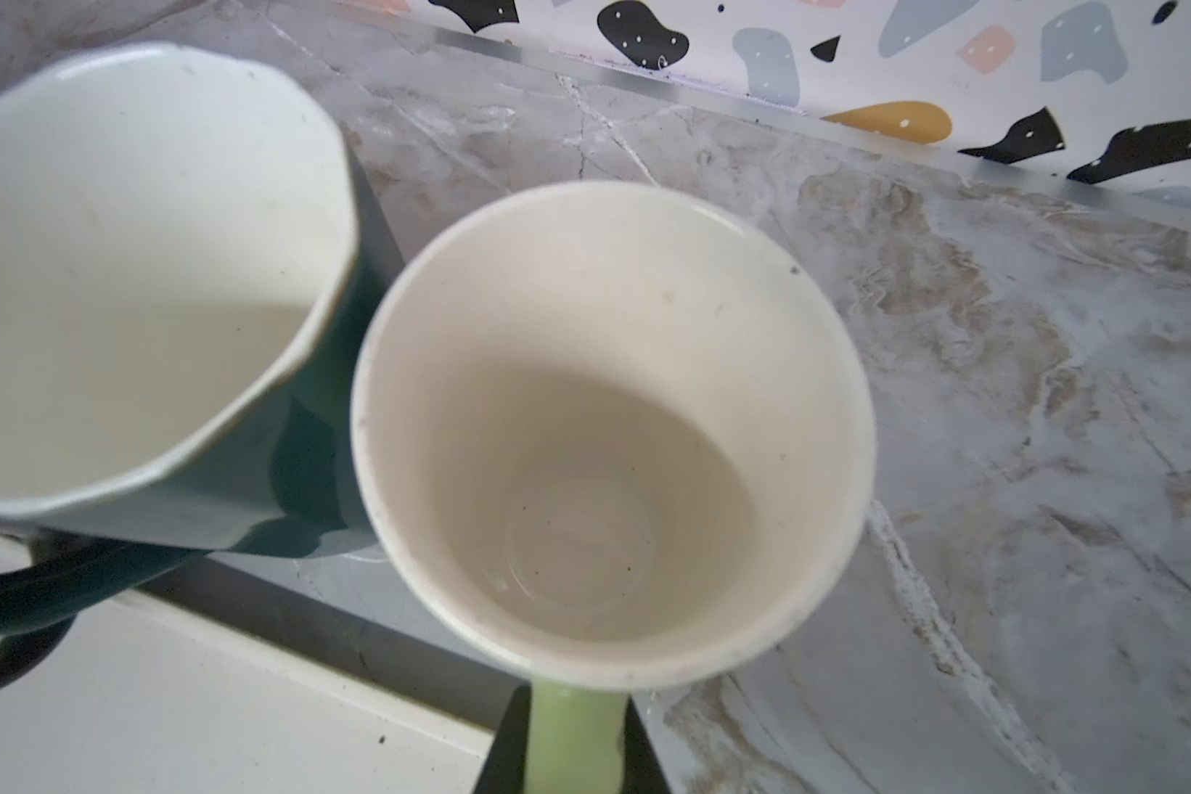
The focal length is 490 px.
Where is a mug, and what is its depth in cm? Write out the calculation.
Location: (142, 258)
Opposite edges: (142, 45), (142, 581)
Size in pixels = 581 − 45 = 536 px
Physical size ≈ 11.4 cm
Depth = focal length × physical size / size in pixels = 490 × 11.4 / 536 = 10.4 cm
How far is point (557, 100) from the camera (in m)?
0.245
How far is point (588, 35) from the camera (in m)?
0.270
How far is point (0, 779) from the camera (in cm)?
15.0
